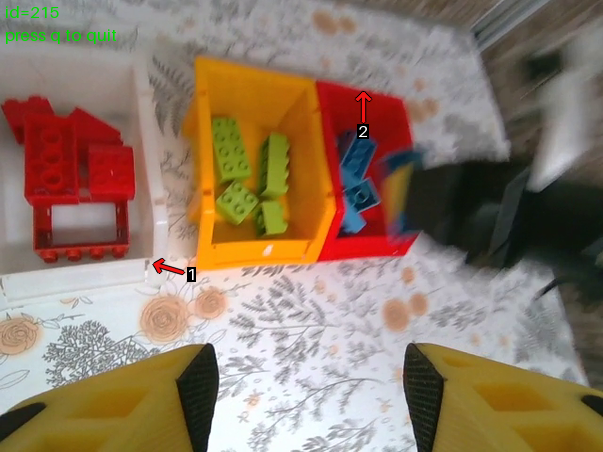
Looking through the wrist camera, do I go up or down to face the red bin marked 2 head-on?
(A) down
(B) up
(B)
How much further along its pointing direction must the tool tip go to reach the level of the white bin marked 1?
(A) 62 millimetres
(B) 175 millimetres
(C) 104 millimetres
(B)
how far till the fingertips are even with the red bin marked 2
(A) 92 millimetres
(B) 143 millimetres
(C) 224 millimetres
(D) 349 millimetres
(D)
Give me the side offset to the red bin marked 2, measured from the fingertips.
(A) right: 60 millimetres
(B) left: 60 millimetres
(A)
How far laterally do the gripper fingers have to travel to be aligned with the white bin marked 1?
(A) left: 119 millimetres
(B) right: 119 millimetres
(A)
